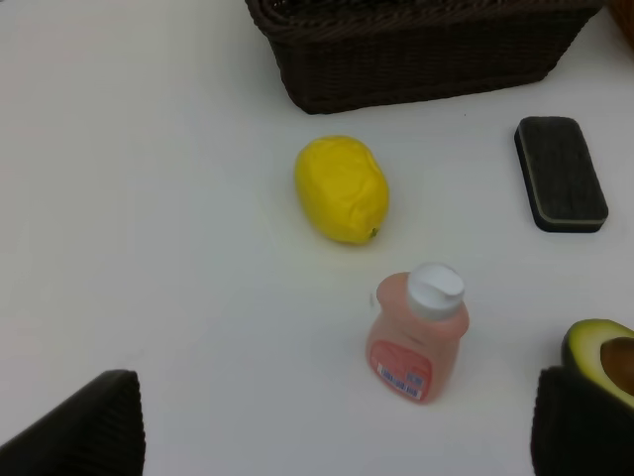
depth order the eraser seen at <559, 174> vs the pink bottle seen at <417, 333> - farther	eraser
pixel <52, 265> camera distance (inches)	16.5
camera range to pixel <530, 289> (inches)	16.1
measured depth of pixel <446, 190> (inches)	18.3
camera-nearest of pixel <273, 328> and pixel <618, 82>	pixel <273, 328>
